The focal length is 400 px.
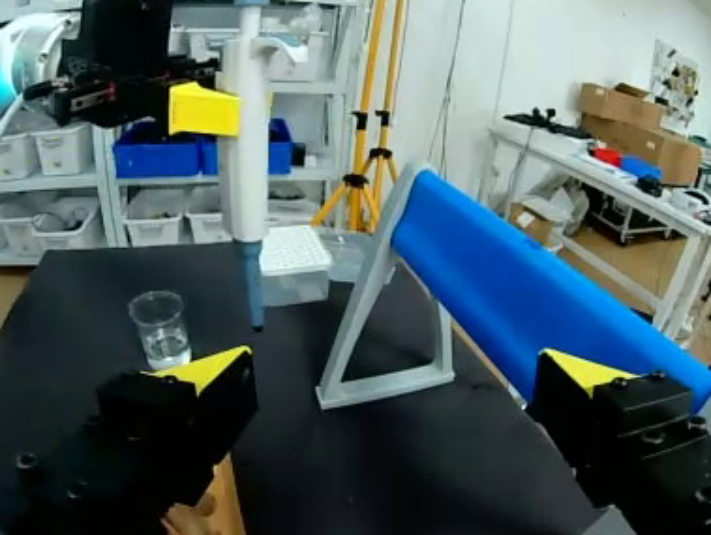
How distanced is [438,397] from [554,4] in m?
3.094

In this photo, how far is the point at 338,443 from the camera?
0.382m

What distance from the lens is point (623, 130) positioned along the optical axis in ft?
8.007

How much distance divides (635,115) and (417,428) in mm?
3389

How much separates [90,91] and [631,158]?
7.054 feet

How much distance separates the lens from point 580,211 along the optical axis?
2662 mm

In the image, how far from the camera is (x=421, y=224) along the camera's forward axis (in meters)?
0.296

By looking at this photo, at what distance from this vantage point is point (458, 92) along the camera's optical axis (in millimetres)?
2415

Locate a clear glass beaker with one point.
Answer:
(160, 327)

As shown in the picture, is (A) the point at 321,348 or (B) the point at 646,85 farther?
(B) the point at 646,85

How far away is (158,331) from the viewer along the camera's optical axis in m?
0.397

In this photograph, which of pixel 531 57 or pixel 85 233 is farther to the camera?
pixel 531 57

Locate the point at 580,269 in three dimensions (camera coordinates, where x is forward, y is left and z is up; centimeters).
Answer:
(229.3, -146.1, -4.7)

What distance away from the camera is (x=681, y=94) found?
9.876 feet

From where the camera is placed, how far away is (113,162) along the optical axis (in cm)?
154.9

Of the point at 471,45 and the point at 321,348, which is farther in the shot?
the point at 471,45

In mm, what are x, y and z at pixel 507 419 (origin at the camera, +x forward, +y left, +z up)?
(412, -169, -181)

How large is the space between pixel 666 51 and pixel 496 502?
4567 mm
